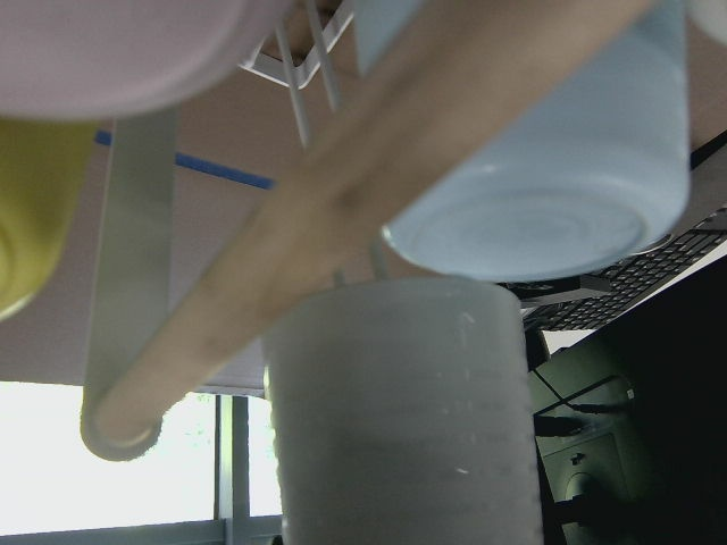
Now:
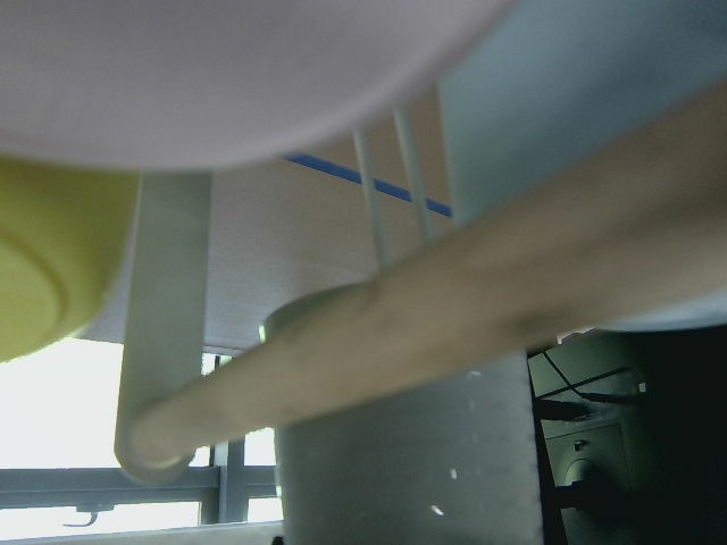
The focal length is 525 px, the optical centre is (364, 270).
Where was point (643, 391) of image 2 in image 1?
[632, 397]
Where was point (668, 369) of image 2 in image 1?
[653, 373]
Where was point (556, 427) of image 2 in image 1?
[552, 443]
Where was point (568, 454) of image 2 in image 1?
[566, 469]
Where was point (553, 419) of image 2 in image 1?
[549, 436]
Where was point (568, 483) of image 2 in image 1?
[568, 497]
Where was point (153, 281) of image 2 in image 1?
[117, 281]
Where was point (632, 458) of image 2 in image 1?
[627, 466]
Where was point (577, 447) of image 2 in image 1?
[574, 461]
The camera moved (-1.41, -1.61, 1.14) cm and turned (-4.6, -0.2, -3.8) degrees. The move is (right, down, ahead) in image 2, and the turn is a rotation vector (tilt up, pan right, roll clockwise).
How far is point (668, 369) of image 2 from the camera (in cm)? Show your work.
In image 1: (653, 373)
Lens distortion: small
Corrected for the turn = (653, 373) rotated by (4.6, 0.2, 3.8) degrees = (645, 349)
Parallax in x = 645 − 668 = -23 px
Pixels from centre = 645 − 364 = 281 px
Depth = (focal length × move right − pixels from centre × move ahead) ÷ parallax = (525 × (-1.41) − 281 × 1.14) ÷ (-23) = (-740.25 − 320.34) ÷ (-23) = -1060.59 ÷ (-23) = 46.1 cm
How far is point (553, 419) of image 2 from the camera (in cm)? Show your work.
In image 1: (549, 436)
Lens distortion: small
Corrected for the turn = (549, 436) rotated by (4.6, 0.2, 3.8) degrees = (537, 402)
Parallax in y = 402 − 419 = -17 px
Pixels from centre = 402 − 270 = 132 px
Depth = (focal length × move down − pixels from centre × move ahead) ÷ parallax = (525 × (-1.61) − 132 × 1.14) ÷ (-17) = (-845.25 − 150.48) ÷ (-17) = -995.73 ÷ (-17) = 58.6 cm
